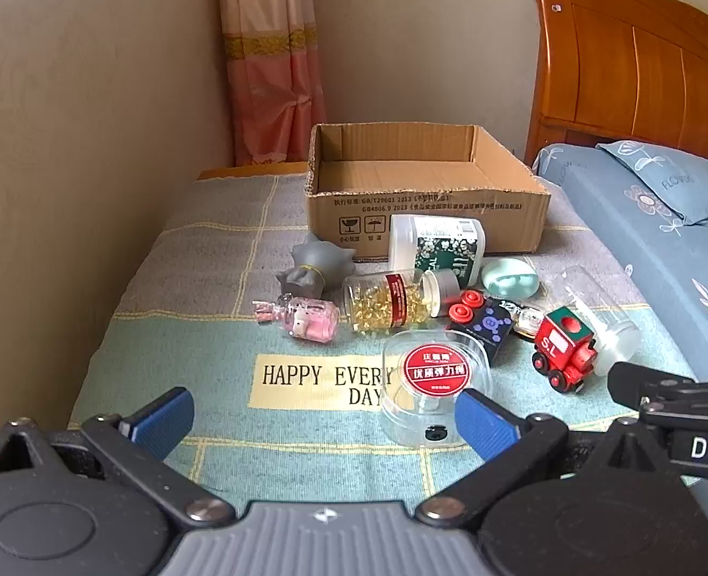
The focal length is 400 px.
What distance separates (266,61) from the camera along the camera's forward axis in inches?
32.09

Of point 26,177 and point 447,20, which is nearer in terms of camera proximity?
point 26,177

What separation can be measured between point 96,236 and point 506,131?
1.306 metres

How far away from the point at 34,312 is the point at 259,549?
0.386 metres

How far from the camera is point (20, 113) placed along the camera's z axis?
0.255 metres

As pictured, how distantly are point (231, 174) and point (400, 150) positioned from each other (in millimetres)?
264

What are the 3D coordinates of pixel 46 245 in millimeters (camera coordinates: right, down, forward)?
(-310, -45, 318)

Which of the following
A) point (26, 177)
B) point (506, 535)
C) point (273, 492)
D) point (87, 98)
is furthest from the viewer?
point (87, 98)

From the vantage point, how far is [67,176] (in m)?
0.347

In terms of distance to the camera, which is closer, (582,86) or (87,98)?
(87,98)

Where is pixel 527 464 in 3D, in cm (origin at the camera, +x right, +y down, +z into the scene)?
(3.7, 3.7, 7.3)

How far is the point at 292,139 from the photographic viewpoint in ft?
3.154

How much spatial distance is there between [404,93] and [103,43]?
1.003 meters

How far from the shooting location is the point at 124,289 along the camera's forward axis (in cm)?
47.6

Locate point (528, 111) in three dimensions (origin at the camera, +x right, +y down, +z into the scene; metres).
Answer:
(0.620, -0.615, 1.217)

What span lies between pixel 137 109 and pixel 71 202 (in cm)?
21.6

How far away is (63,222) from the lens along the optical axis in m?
0.344

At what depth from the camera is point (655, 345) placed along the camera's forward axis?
316 mm

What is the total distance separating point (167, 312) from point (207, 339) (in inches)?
2.35

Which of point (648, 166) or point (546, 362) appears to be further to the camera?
point (648, 166)

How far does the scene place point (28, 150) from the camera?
276 millimetres

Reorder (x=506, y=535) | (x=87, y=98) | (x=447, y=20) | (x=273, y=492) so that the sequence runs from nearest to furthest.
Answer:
1. (x=506, y=535)
2. (x=273, y=492)
3. (x=87, y=98)
4. (x=447, y=20)

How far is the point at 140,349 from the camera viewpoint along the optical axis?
316 mm
